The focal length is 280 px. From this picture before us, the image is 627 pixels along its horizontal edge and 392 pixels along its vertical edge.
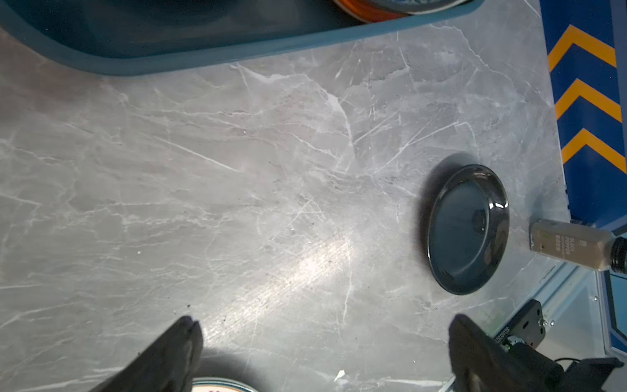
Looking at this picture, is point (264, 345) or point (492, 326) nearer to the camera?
point (264, 345)

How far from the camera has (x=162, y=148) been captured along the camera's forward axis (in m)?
0.214

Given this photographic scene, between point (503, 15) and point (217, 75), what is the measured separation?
1.252 feet

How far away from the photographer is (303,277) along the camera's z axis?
276 millimetres

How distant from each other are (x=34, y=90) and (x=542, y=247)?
0.587m

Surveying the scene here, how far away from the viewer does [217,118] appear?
0.741 feet

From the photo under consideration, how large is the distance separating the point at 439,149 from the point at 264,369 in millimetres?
286

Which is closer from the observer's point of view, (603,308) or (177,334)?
(177,334)

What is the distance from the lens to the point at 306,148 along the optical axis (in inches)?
10.23

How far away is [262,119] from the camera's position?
240mm

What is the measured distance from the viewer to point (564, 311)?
0.497 metres

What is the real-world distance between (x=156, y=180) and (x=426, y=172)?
0.275 metres

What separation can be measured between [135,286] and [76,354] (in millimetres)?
52

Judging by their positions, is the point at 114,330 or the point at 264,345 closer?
the point at 114,330

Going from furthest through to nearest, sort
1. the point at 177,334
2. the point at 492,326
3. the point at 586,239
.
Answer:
the point at 492,326 → the point at 586,239 → the point at 177,334

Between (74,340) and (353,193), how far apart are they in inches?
9.45

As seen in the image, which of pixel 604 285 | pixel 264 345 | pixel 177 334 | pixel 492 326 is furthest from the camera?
pixel 604 285

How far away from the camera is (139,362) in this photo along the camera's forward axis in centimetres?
7.4

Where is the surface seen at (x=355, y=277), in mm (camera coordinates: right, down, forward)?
(45, 79, 301)

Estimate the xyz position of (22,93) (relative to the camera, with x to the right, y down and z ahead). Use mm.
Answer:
(-182, -61, 179)

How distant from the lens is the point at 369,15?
0.777 ft

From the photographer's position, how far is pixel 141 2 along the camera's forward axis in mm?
192

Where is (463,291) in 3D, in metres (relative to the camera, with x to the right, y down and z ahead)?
(0.184, 0.108, 0.347)
